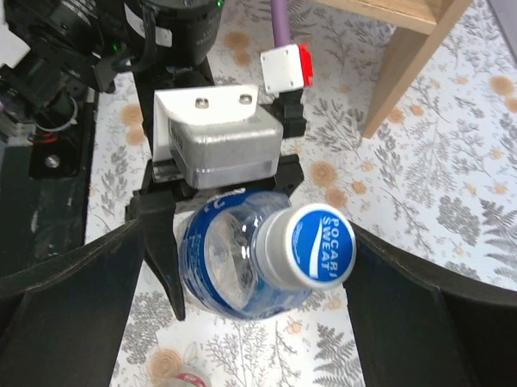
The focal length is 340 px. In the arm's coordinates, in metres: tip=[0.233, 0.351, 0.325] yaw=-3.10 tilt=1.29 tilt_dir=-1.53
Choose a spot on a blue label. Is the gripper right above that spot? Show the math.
Blue label: pixel (323, 242)
Where the gripper would land: (238, 227)
Offset right in the image ≈ 0.028 m
Offset up in the image ≈ -0.015 m
Image right, in the arm's axes = (cos(yaw), sin(yaw)) = (cos(-3.10), sin(-3.10)) = (-0.999, -0.042)
Image up, in the arm's axes = (-sin(yaw), cos(yaw)) = (0.042, -0.999)
Move = offset right × image right + offset up × image up = 0.028 × (-0.999, -0.042) + (-0.015) × (0.042, -0.999) = (-0.029, 0.014) m
New position = tip + move = (0.233, 0.351) + (-0.029, 0.014) = (0.204, 0.365) m
Length of the move = √((-0.029)² + 0.014²) = 0.032 m
Lined up (within 0.02 m)? 0.032 ≥ 0.02, so no
